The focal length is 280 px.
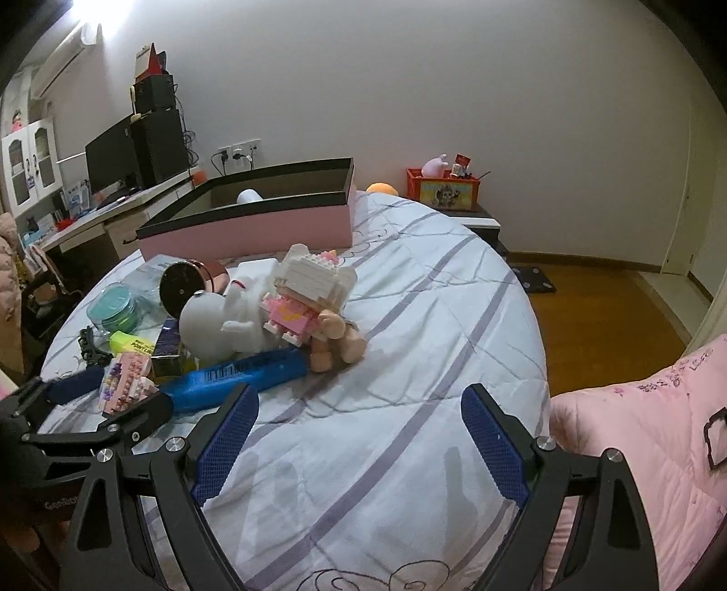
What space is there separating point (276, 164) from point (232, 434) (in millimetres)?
1459

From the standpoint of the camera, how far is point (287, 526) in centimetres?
9.1

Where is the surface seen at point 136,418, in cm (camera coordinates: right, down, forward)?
(-11.2, 5.4, 10.1)

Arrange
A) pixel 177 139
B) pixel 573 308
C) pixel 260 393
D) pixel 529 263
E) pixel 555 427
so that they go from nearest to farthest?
pixel 260 393, pixel 555 427, pixel 177 139, pixel 573 308, pixel 529 263

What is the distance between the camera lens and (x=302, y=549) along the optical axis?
0.273 ft

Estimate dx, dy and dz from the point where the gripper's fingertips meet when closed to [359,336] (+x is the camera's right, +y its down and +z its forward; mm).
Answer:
(0, -22, 29)

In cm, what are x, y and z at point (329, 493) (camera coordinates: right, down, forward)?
(-1.2, 8.0, 10.4)

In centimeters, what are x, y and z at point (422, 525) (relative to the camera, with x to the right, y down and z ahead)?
(2.7, 8.9, 8.9)

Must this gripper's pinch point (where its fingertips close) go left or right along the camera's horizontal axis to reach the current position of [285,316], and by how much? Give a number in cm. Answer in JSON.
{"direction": "left", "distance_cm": 3.9}

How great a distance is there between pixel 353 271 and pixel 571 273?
1980 millimetres

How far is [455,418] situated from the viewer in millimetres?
129

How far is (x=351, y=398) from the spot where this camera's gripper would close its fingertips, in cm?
1.9

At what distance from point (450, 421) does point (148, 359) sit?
17.9 cm

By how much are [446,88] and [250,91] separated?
957mm

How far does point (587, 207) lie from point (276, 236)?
2016 mm

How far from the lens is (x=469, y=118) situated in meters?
1.079

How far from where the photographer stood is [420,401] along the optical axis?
140mm

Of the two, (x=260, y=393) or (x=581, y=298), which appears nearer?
(x=260, y=393)

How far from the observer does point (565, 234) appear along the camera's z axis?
1.444m

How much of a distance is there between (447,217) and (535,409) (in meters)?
0.273

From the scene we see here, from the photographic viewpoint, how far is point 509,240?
150.4 cm

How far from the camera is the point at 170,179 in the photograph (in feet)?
3.229

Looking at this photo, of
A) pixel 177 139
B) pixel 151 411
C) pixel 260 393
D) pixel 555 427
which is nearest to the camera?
pixel 151 411

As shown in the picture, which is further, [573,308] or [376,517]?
[573,308]

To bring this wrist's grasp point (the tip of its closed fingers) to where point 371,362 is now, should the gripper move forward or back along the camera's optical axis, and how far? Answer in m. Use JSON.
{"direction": "forward", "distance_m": 0.033}

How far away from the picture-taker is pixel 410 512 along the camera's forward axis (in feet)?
0.311

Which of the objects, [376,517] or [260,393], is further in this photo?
[260,393]
